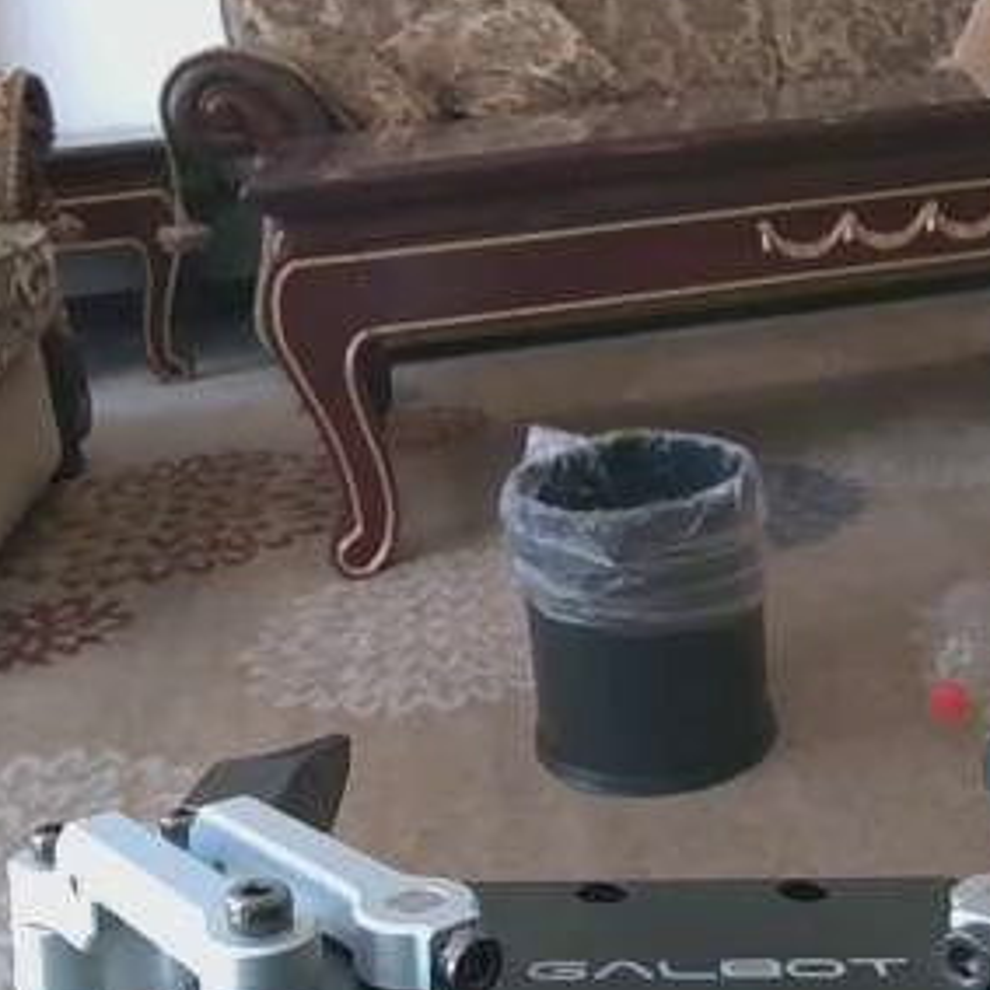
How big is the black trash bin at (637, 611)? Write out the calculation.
Actual size: about 33.8 cm
Opposite edges: (627, 437), (649, 796)
Apparent size = sqrt((649 - 627)^2 + (796 - 437)^2) = 360 px
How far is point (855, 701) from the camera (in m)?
1.33
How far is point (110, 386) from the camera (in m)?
2.94
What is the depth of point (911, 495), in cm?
186.1
